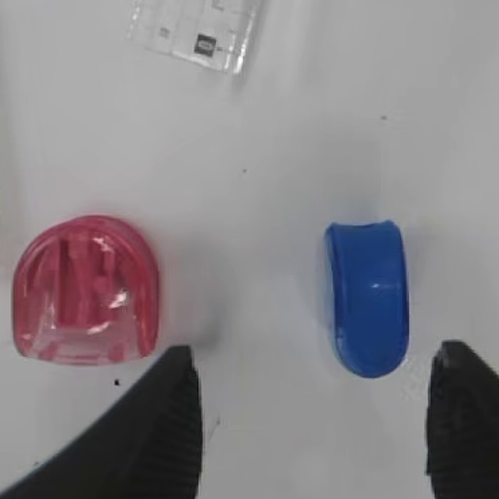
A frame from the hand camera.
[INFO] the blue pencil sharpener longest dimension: 40 mm
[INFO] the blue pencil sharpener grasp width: 20 mm
